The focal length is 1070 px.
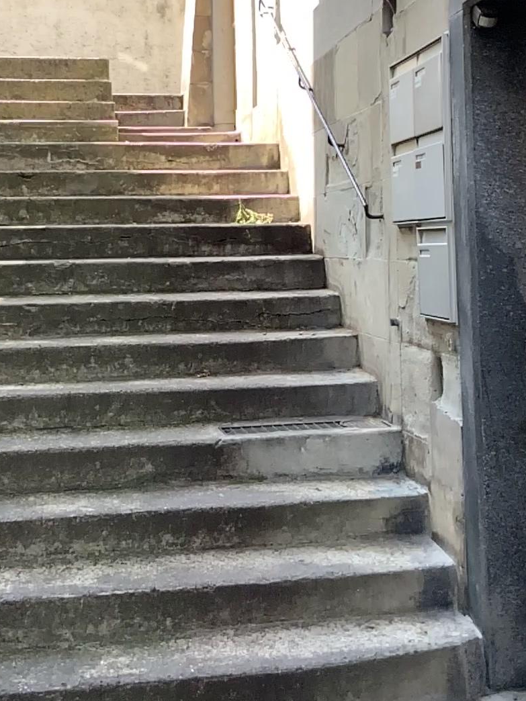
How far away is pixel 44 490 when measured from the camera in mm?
3893

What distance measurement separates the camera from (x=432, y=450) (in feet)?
12.9

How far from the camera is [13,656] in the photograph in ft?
10.7

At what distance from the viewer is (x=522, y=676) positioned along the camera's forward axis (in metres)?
3.59

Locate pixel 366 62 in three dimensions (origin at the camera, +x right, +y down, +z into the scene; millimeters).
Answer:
(439, -1215, 4476)

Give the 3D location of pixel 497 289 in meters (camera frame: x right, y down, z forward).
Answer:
(0.74, -0.20, 3.45)

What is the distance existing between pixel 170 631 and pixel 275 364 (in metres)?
1.58

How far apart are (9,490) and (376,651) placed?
140cm

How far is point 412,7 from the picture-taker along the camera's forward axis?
3833 mm

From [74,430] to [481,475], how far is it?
1578 mm

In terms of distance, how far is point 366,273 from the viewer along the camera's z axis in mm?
4706

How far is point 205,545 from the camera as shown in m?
3.77

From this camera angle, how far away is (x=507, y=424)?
11.4ft

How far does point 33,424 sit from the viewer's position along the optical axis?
4203 mm

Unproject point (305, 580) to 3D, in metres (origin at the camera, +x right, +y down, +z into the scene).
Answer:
(0.14, 0.75, 3.64)
